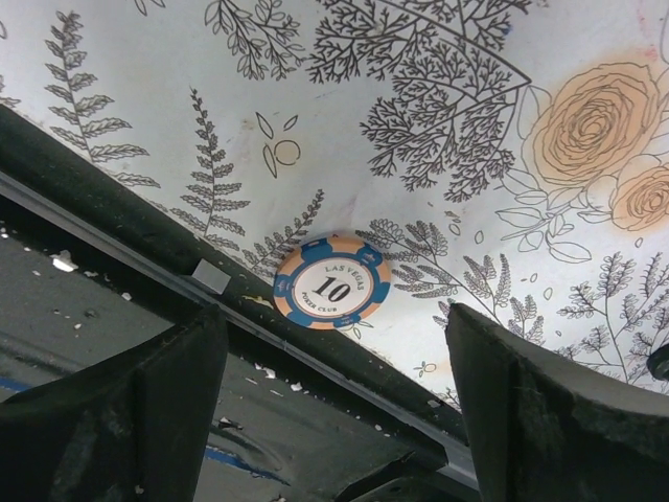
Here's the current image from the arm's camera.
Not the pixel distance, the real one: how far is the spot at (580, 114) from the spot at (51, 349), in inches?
7.3 in
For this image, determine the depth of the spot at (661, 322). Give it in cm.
20.1 cm
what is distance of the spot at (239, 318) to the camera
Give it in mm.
168 mm
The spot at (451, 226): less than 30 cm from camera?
Yes
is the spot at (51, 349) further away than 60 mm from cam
Yes
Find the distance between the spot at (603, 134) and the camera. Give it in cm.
13.4 cm
